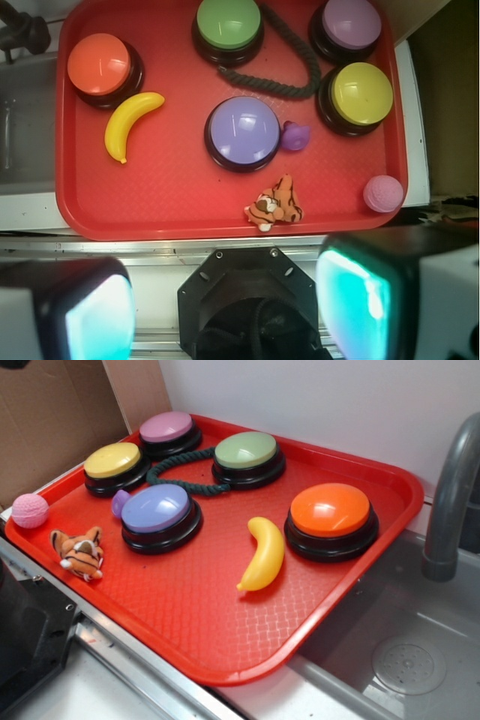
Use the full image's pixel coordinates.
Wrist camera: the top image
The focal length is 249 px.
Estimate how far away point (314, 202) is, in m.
0.28
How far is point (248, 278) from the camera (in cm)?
22.8
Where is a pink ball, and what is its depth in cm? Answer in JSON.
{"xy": [383, 194], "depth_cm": 25.8}
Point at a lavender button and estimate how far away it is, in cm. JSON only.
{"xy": [244, 133], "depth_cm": 25.0}
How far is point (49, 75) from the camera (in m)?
0.28
